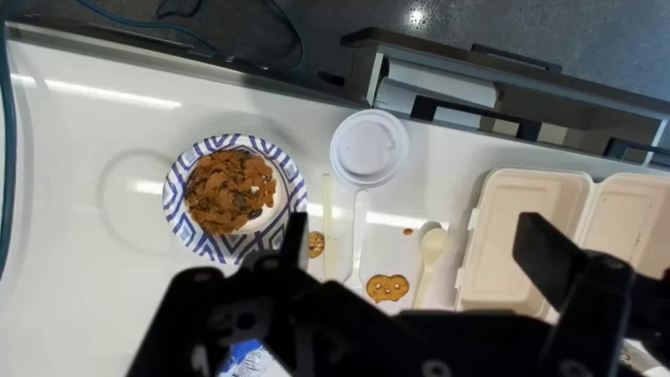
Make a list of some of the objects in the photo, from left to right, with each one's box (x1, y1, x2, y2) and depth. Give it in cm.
blue patterned paper bowl: [163, 134, 307, 264], 45.9 cm
white plastic lid: [330, 109, 409, 187], 45.7 cm
round brown cookie: [366, 274, 409, 303], 52.2 cm

